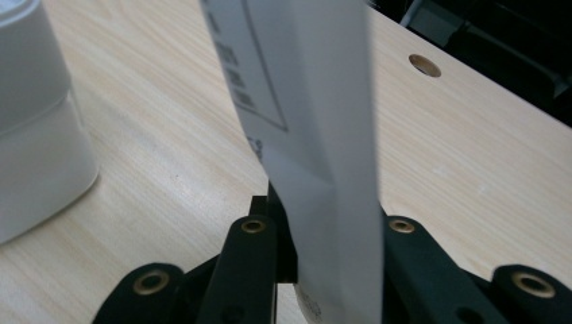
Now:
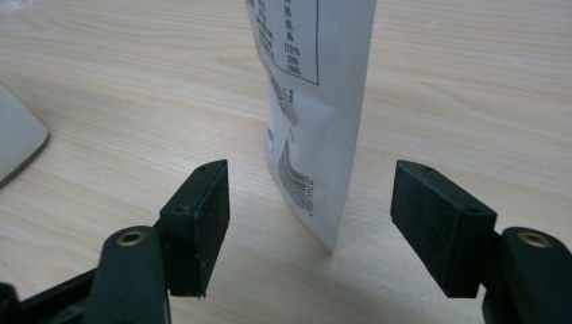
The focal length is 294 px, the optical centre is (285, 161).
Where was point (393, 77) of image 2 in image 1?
[444, 241]
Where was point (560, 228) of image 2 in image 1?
out of view
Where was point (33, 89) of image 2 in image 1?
[84, 96]
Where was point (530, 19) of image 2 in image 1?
[554, 221]
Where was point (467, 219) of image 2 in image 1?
on the gripper
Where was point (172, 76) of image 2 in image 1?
[241, 148]
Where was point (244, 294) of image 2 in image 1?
out of view
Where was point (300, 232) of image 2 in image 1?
out of view
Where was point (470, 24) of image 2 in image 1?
[509, 206]
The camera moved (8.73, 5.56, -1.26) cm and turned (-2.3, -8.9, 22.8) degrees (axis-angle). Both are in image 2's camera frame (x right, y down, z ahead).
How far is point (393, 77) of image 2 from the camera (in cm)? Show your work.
In image 1: (444, 241)
Lens distortion: small
Without the rotation = (444, 241) rotated by (2.3, 8.9, -22.8) degrees = (526, 153)
Disparity in x = 526 − 393 = 133 px
Pixels from centre = 526 − 285 = 241 px
Depth = (focal length × move right − pixels from centre × move ahead) ÷ disparity = (294 × 8.73 − 241 × (-1.26)) ÷ 133 = (2566.62 − (-303.66)) ÷ 133 = 2870.28 ÷ 133 = 21.6 cm
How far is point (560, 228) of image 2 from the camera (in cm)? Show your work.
In image 1: out of view, so can't triangulate
Depth by eye ≈ 13.9 cm
